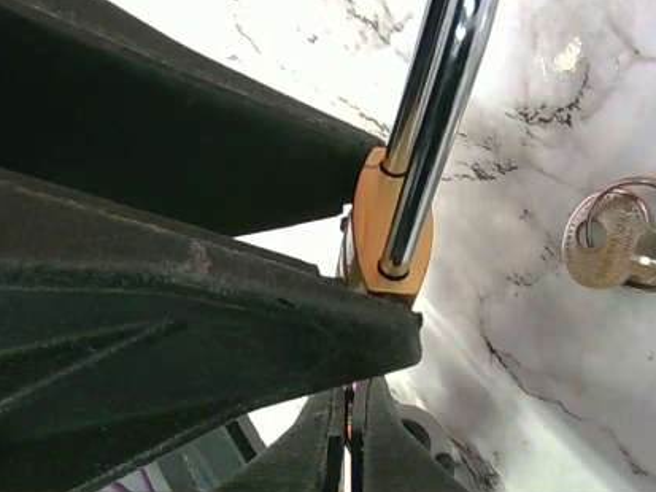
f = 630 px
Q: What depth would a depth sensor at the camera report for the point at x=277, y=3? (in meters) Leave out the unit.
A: 0.202
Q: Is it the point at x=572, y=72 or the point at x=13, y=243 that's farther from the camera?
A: point at x=572, y=72
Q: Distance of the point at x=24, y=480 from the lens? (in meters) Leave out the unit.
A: 0.093
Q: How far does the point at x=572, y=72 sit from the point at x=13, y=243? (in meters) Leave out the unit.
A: 0.104
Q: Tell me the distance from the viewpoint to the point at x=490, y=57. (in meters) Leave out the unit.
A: 0.138
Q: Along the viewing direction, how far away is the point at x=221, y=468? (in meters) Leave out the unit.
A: 0.337
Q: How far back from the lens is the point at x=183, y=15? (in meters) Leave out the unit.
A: 0.256
